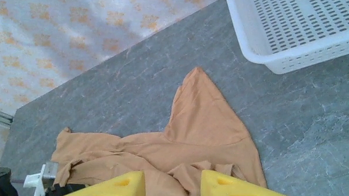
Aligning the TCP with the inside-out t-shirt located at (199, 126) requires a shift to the right.
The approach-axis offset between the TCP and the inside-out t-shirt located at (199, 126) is 0.31 metres.
